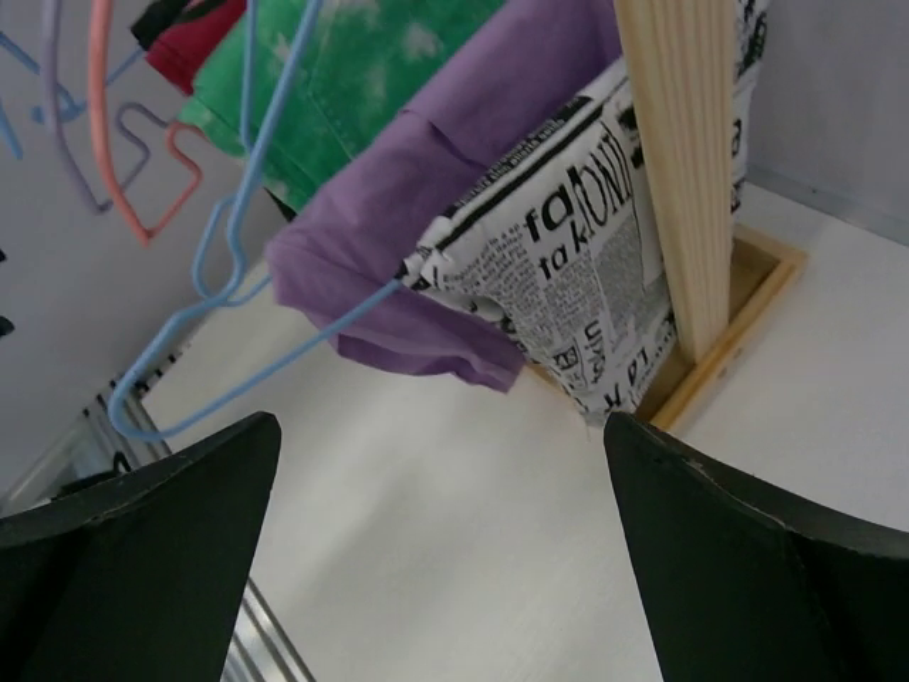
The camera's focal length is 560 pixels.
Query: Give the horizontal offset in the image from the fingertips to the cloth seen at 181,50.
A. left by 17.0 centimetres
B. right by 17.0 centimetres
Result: A.
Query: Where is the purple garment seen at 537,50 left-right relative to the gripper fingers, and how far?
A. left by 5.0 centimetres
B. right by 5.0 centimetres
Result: B.
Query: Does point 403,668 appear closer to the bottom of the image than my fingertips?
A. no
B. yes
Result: B.
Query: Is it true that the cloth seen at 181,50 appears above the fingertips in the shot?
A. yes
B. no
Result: A.
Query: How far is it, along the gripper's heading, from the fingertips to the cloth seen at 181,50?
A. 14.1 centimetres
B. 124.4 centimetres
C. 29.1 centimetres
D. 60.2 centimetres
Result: C.
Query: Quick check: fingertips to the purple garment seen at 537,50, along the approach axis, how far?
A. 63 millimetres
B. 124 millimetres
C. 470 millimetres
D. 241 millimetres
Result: D.
